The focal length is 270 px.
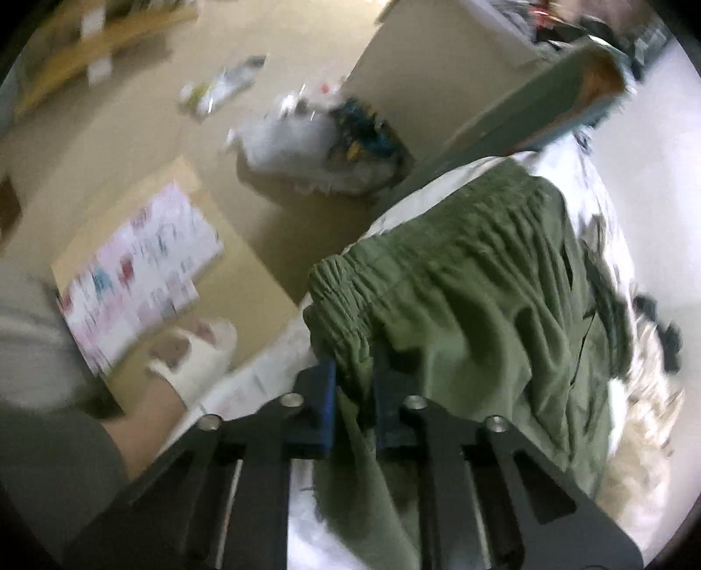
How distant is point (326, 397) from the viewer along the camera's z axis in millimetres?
81

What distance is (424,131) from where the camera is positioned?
1.829ft

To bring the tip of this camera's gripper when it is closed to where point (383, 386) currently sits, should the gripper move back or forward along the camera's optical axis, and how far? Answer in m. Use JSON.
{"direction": "back", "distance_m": 0.044}

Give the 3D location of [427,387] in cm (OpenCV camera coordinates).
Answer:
(3.4, 4.7, 11.0)

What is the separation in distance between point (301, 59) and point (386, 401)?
1.137 m

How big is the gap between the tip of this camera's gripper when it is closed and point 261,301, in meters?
0.331

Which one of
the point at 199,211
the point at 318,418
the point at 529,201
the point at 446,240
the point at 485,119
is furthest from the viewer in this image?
the point at 199,211

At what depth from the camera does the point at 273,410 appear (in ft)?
0.236

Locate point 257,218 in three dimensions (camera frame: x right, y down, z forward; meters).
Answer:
(-0.215, -0.144, 0.580)

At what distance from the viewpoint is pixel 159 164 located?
501 mm

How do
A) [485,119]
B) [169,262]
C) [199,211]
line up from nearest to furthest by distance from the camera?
[485,119], [169,262], [199,211]

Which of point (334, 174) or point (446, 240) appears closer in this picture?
point (446, 240)

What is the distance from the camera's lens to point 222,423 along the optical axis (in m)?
0.064

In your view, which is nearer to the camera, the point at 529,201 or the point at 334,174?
the point at 529,201

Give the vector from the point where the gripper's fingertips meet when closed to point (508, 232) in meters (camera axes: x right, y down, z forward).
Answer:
(0.117, -0.071, 0.044)

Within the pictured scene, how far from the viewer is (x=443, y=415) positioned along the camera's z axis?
69mm

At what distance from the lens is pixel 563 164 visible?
0.323m

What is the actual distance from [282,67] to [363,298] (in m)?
1.003

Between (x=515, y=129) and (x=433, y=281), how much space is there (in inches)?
11.44

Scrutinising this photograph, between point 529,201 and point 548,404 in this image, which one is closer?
point 548,404

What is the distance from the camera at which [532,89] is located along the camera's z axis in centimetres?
21.5

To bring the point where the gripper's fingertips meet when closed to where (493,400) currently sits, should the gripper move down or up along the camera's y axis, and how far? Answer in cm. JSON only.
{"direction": "down", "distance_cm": 2.4}

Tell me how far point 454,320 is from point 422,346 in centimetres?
2.8

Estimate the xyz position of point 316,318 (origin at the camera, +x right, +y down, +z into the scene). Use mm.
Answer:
(-16, 17, 121)

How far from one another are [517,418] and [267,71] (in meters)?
1.069

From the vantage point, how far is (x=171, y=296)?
0.361 m

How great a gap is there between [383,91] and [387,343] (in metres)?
0.684
